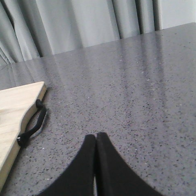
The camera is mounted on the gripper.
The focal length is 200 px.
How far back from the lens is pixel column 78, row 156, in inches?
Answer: 3.5 inches
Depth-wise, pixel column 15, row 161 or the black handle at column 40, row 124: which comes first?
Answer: Pixel column 15, row 161
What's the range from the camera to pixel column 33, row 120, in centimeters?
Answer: 32.0 centimeters
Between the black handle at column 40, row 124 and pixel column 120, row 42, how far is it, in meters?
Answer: 0.458 meters
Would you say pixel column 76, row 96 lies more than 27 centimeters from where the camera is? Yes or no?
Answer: Yes
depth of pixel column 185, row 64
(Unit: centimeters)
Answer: 38.3 centimeters
